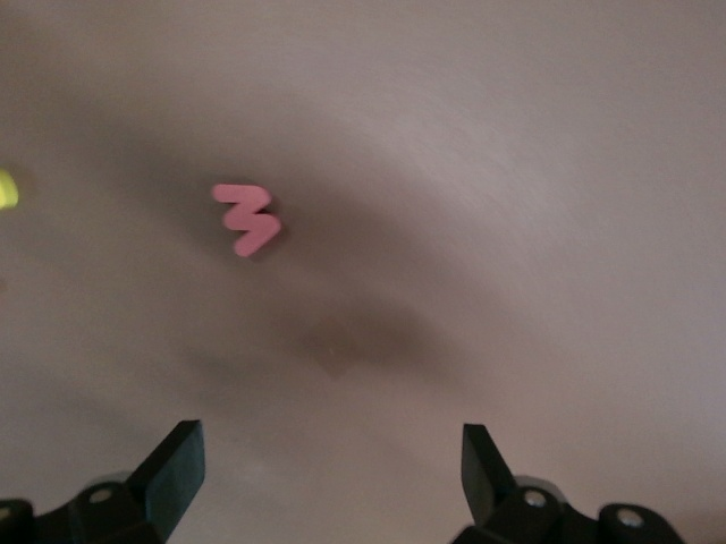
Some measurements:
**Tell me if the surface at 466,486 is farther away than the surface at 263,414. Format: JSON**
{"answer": false}

